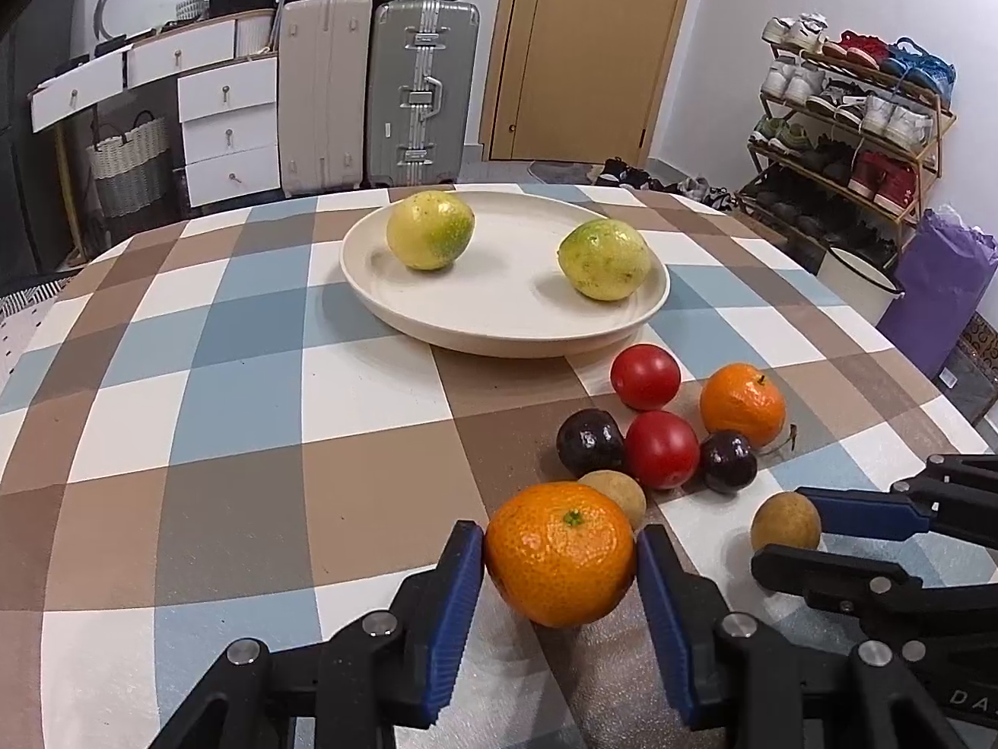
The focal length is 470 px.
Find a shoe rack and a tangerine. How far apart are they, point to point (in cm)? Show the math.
Shoe rack: pixel (854, 127), depth: about 101.2 cm
Tangerine: pixel (561, 553), depth: about 11.0 cm
Difference across the image: about 126.9 cm
Depth difference = 101.2 - 11.0 = 90.2 cm
Distance = sqrt(difference across the image^2 + depth difference^2) = sqrt(126.9^2 + 90.2^2) = 155.7 cm
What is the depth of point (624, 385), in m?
0.206
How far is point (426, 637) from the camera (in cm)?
7.6
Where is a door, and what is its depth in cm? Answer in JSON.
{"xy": [580, 43], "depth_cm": 166.3}
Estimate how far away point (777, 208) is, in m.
1.398
